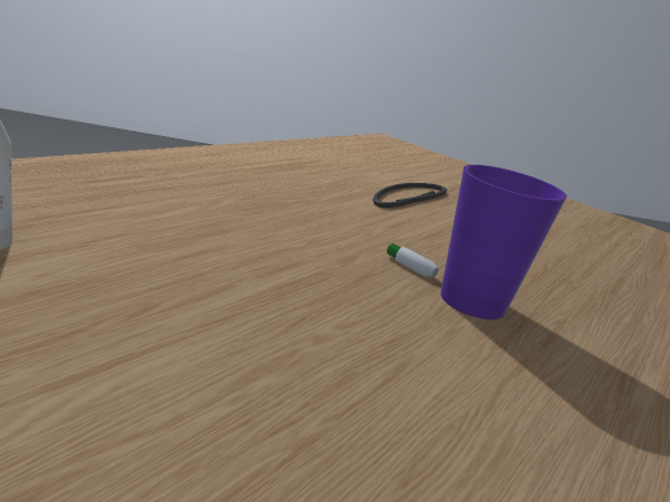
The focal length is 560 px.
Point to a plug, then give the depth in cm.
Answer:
(413, 261), 51.7 cm

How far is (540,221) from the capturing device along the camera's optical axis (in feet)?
1.380

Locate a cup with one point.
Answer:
(496, 238)

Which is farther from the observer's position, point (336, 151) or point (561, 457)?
point (336, 151)

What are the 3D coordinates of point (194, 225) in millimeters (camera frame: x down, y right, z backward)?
(-24, -130, -517)

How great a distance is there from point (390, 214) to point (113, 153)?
0.333 meters

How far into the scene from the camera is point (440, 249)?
59.1 cm

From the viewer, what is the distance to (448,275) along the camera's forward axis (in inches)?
18.50

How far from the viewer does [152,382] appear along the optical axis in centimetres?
30.9

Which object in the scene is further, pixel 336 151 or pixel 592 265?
pixel 336 151

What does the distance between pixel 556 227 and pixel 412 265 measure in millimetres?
340

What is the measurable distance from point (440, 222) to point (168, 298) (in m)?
0.382

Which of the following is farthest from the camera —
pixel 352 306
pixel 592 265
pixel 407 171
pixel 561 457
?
pixel 407 171

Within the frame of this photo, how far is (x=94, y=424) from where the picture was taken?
0.273 meters

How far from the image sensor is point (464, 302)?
1.511 feet

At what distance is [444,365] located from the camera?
38.6 cm

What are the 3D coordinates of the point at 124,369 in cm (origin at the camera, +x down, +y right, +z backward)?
(6.6, -11.8, -31.4)

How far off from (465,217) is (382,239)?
0.501ft

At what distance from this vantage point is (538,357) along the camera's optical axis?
16.64 inches
